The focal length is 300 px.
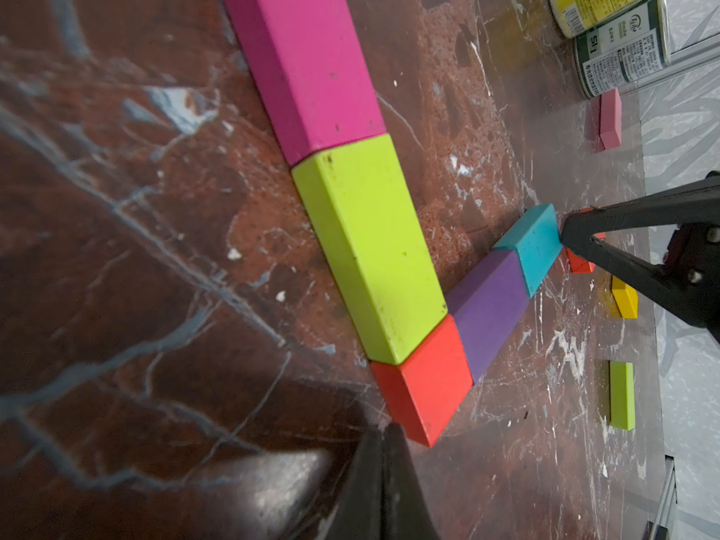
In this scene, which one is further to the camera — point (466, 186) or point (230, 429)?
point (466, 186)

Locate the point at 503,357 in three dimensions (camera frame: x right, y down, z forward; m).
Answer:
(0.077, 0.044, 0.157)

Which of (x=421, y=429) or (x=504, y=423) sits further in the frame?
(x=504, y=423)

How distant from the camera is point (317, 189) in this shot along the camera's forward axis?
8.1 centimetres

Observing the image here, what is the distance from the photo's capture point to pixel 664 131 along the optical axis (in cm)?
57.7

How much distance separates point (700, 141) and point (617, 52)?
20.27 inches

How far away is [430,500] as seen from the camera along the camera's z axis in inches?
4.56

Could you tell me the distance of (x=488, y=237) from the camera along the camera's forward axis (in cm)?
15.4

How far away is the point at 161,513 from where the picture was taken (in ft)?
0.215

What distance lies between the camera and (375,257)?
86mm

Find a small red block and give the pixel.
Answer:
[580, 264]

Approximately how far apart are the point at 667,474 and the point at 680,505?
0.397ft

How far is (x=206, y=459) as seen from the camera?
0.233 feet

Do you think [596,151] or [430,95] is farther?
[596,151]

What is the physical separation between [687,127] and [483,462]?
2.638ft

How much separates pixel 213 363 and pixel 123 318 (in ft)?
0.064

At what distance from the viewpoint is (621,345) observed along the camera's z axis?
1.094 feet

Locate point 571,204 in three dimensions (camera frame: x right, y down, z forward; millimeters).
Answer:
(181, -53, 245)
